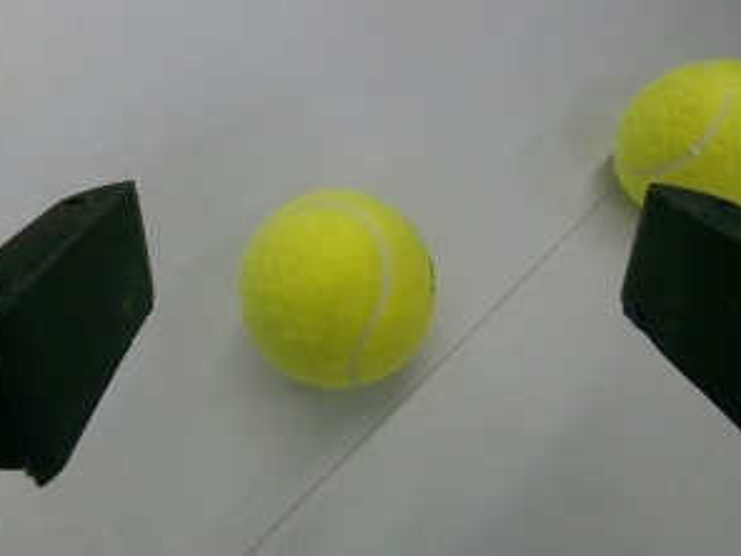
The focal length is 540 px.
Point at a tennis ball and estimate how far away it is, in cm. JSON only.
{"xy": [336, 274], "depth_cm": 15.7}
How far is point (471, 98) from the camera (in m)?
0.27
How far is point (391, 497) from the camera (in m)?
0.19
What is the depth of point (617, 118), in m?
0.27
